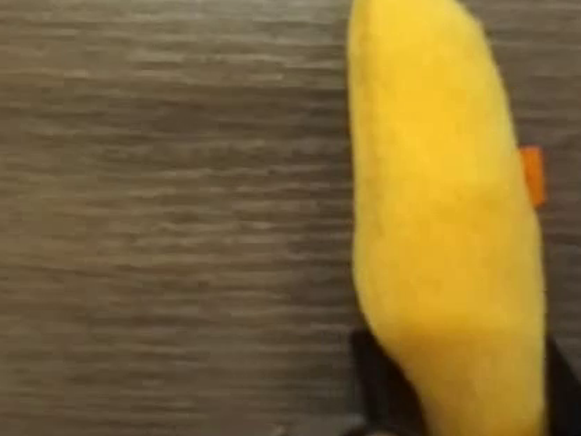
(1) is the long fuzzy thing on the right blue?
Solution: no, it's yellow.
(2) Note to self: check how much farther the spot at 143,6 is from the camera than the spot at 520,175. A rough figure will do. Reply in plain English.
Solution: Looks like 3 centimetres.
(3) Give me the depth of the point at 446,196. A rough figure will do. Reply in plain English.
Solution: Somewhere near 14 centimetres.
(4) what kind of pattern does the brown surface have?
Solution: streaky wood grain
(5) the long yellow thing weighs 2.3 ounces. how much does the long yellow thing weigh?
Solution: 2.3 ounces
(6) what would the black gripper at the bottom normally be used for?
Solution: it's used for grabbing and holding things.
